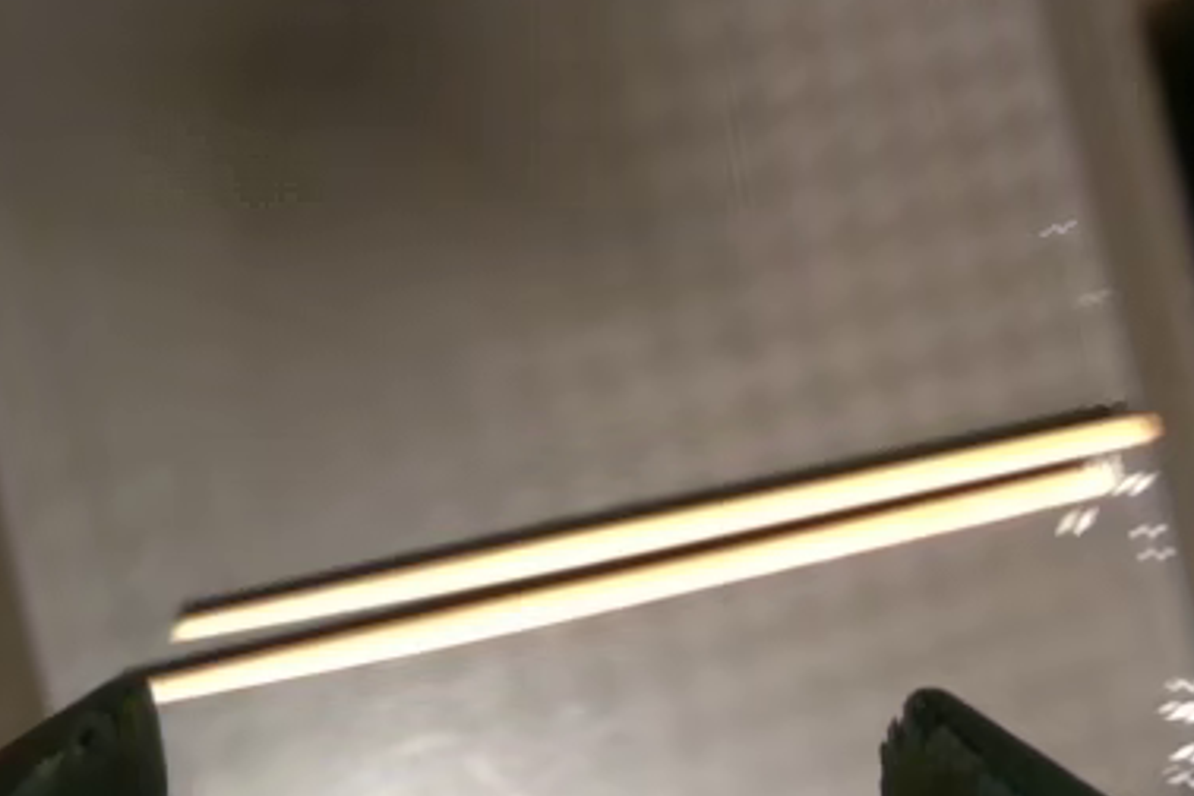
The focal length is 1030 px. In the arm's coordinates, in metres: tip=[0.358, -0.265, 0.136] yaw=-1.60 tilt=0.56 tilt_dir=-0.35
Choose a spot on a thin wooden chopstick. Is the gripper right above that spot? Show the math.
Thin wooden chopstick: at (658, 532)
Where the gripper would land: (404, 564)
Gap right in the picture ~ 0.060 m
Gap up in the picture ~ 0.007 m
Picture right, in the arm's axes = (cos(yaw), sin(yaw)) = (cos(-1.60), sin(-1.60)) = (-0.029, -1.000)
Picture up, in the arm's axes = (-sin(yaw), cos(yaw)) = (1.000, -0.029)
Move = gap right * picture right + gap up * picture up = 0.060 * (-0.029, -1.000) + 0.007 * (1.000, -0.029) = (0.005, -0.060) m
Goal = tip + move = (0.358, -0.265) + (0.005, -0.060) = (0.363, -0.325) m
Distance to move = sqrt(0.005**2 + (-0.060)**2) = 0.060 m
Lined up (within 0.02 m)? 0.060 >= 0.02, so no
